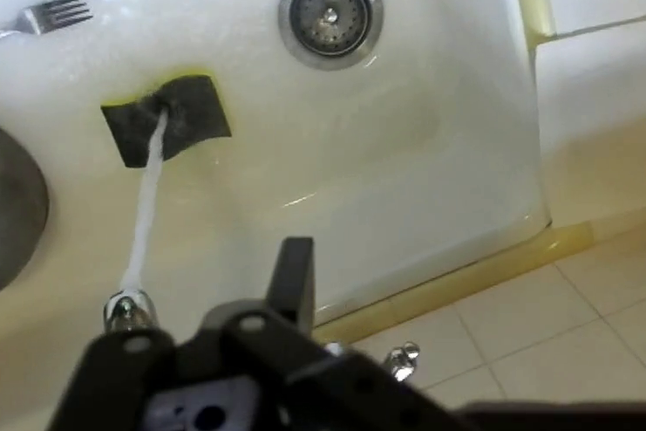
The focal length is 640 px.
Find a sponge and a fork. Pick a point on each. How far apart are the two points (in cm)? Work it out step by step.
Sponge: at (186, 97), depth ≈ 65.9 cm
Fork: at (50, 16), depth ≈ 61.1 cm
Offset across the image ≈ 13.6 cm
Depth offset = 65.9 - 61.1 = 4.8 cm
Straight-line distance = √(offset across the image² + depth offset²) = √(13.6² + 4.8²) = 14.4 cm
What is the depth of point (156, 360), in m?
0.10
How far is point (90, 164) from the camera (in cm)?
68.4
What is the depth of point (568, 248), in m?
0.64
